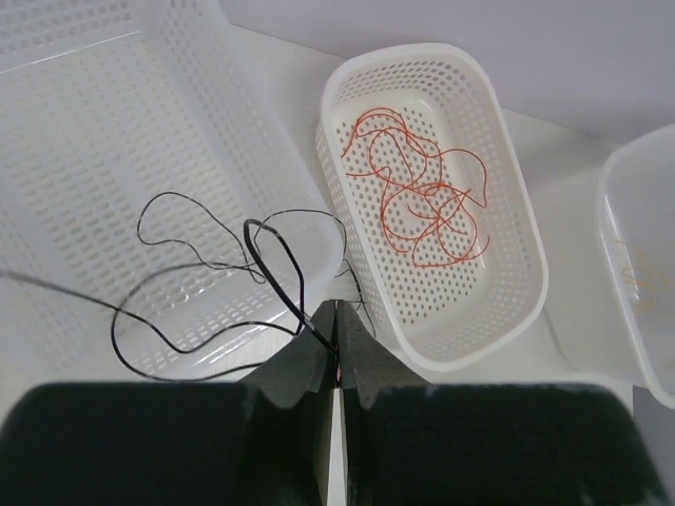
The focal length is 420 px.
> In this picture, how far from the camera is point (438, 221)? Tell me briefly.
Measured from the camera, point (438, 221) is 55.8 cm away.
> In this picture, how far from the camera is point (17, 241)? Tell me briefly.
Measured from the camera, point (17, 241) is 36.2 cm away.
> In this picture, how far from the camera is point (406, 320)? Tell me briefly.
Measured from the camera, point (406, 320) is 53.3 cm away.
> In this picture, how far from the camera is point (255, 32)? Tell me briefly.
Measured from the camera, point (255, 32) is 48.0 cm away.
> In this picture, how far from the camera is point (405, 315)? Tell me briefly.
Measured from the camera, point (405, 315) is 53.3 cm away.
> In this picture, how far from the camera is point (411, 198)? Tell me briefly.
Measured from the camera, point (411, 198) is 54.5 cm away.
